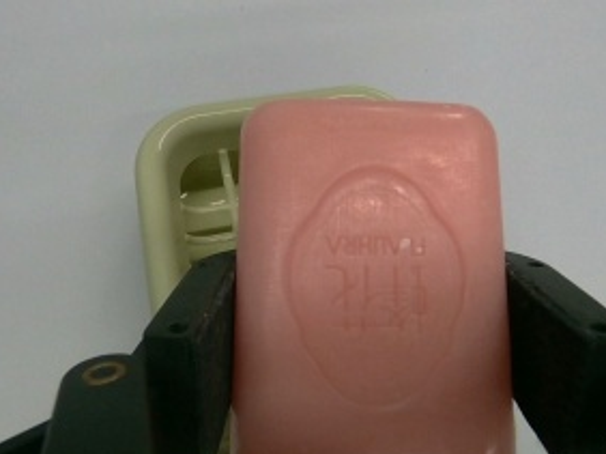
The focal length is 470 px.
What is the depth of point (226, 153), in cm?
14.6
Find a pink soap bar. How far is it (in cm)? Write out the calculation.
Pixel: (374, 388)
Endpoints: (237, 301), (506, 301)
Size in pixels = 506 - 237 = 269 px
Real size: about 4.9 cm
Distance = focal length * real size / size in pixels = 470 * 4.9 / 269 = 8.6 cm
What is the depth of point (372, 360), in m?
0.081
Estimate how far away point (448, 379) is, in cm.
8.1
